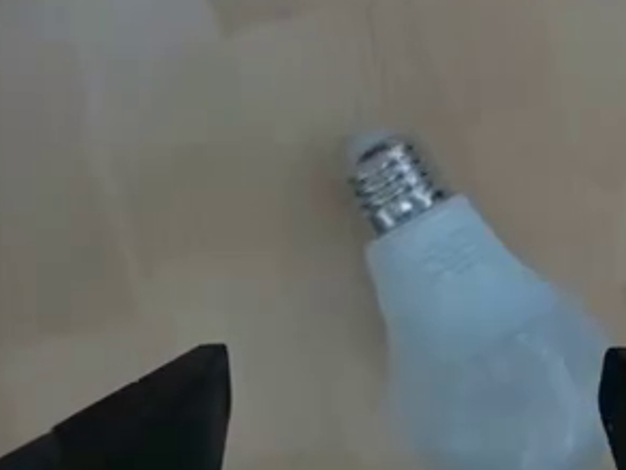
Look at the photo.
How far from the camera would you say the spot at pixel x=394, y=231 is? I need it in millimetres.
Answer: 181 mm.
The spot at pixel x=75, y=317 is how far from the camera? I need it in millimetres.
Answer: 192 mm.
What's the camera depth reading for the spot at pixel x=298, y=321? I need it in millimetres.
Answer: 199 mm.
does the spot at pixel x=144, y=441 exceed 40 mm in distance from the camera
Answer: Yes.
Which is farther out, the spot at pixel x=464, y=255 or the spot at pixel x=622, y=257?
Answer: The spot at pixel x=622, y=257.
